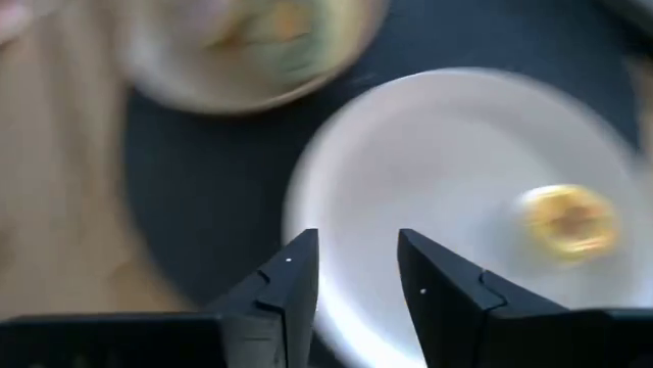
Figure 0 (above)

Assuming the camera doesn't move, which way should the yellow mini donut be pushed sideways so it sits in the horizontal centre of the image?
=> left
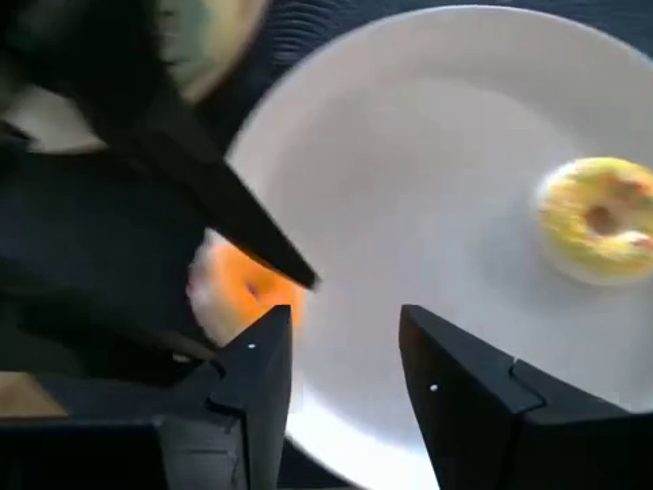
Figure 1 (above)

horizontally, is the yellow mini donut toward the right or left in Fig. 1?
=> right
